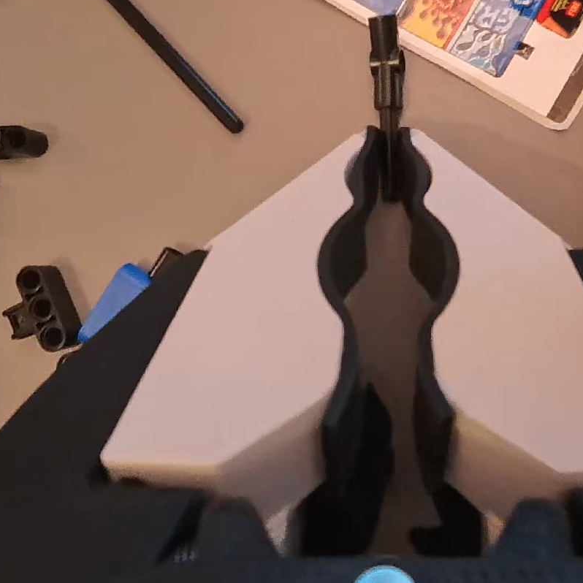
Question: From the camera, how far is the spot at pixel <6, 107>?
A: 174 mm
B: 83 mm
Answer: A

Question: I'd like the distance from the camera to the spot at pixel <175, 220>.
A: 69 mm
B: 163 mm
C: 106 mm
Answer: B

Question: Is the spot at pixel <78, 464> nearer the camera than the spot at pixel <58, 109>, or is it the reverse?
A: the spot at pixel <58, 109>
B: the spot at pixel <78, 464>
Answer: B

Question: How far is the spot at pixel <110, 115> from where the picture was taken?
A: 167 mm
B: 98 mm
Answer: A

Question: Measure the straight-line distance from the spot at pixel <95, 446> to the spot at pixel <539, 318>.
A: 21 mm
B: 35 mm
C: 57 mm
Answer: C

